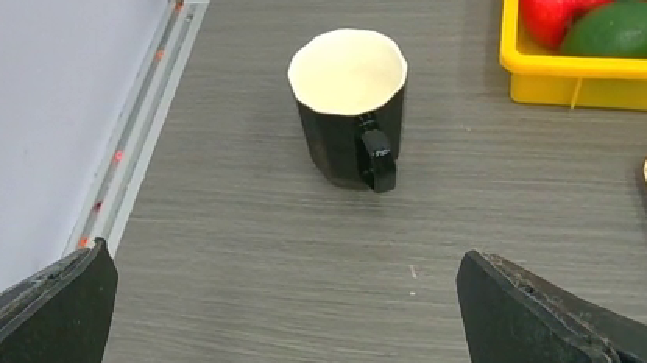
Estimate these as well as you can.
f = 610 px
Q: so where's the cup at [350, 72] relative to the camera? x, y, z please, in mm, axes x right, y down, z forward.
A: [34, -91, 459]
